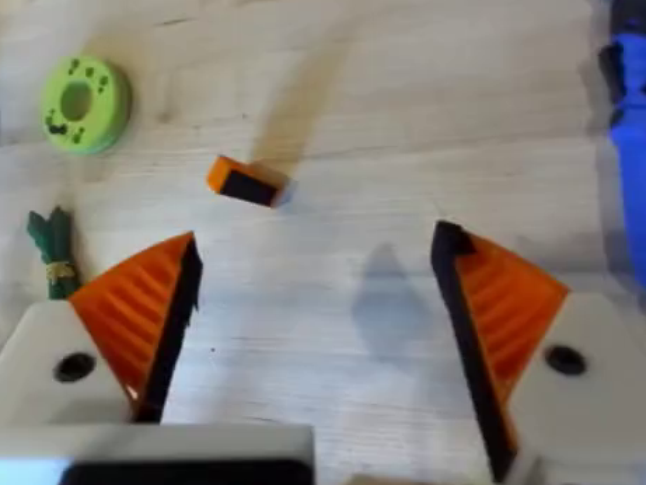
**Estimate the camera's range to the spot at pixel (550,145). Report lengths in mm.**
~366 millimeters

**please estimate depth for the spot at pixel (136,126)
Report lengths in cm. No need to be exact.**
~47 centimeters

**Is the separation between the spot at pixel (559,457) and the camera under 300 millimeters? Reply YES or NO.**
YES

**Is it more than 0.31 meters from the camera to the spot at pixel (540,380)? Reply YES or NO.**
NO

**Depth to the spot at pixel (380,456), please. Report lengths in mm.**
~376 millimeters

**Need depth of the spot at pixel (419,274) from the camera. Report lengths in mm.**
~383 millimeters

